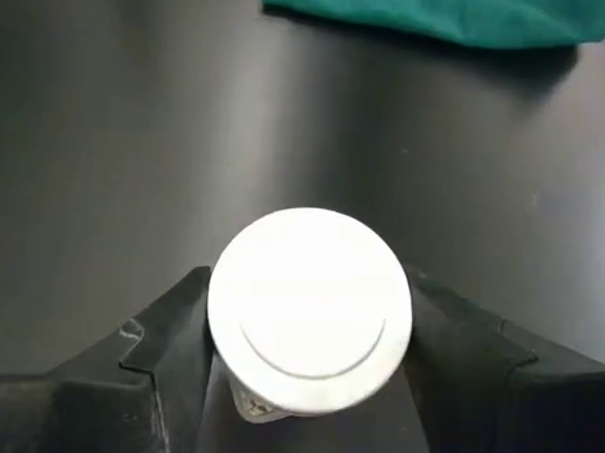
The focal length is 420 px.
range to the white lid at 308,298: 9.0cm
